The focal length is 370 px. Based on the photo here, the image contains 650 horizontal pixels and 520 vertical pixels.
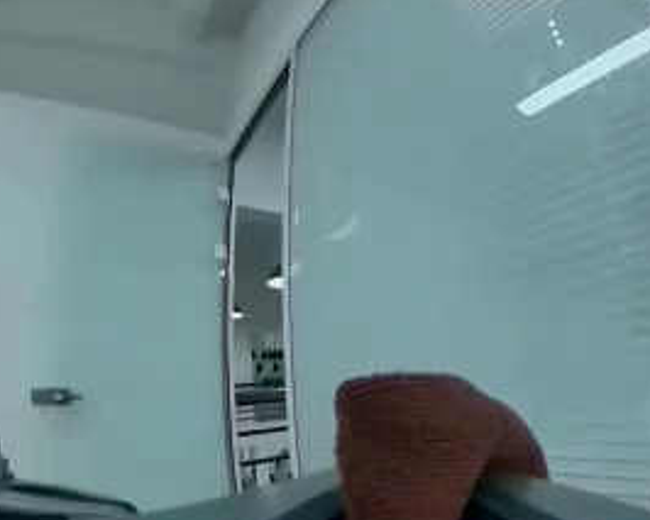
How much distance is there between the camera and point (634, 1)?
1.082 feet

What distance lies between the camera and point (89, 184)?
6.051 feet

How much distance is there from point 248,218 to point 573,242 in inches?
86.60

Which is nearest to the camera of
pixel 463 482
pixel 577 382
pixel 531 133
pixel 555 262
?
pixel 463 482

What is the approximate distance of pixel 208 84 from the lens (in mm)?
2408

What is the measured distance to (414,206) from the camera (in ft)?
2.306

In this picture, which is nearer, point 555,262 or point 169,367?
point 555,262

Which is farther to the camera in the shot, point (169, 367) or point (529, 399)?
point (169, 367)

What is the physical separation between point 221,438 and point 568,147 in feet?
6.393

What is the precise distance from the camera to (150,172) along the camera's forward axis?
2.010 m

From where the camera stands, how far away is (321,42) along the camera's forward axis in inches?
49.64

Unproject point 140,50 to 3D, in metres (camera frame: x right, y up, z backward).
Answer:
(-1.263, 1.367, -2.258)

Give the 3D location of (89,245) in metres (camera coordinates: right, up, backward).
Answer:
(-1.173, 0.080, -1.768)

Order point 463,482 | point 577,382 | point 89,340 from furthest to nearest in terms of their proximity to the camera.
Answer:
1. point 89,340
2. point 577,382
3. point 463,482

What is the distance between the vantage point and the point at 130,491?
151.1cm

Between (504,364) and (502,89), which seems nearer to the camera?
(504,364)

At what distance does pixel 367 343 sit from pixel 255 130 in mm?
1570

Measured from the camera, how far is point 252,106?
1857 millimetres

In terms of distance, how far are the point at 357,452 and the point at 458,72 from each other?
0.730 meters

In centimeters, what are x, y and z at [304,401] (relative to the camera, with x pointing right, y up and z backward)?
(-6.9, -40.6, -103.5)

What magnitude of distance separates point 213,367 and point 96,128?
1.450 metres

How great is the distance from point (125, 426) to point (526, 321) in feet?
5.946

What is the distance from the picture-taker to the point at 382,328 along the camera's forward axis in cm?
74.7
